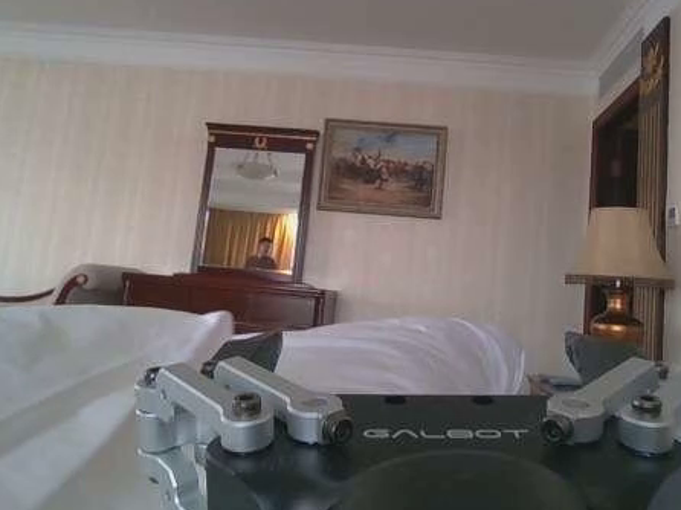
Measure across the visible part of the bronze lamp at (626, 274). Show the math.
True span ≈ 30.9 cm
Opposite edges: (579, 257), (656, 286)
Span in the image = √((656 - 579)² + (286 - 257)²) = 82 px
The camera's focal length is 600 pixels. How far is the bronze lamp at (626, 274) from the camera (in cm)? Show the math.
Distance = focal length × true span / span in the image = 600 × 30.9 / 82 = 226.1 cm
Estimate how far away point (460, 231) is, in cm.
368.6
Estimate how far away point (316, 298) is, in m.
3.21
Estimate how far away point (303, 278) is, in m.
3.67
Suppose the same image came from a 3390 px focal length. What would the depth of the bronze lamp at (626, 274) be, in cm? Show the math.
Distance = focal length × true span / span in the image = 3390 × 30.9 / 82 = 1277.5 cm
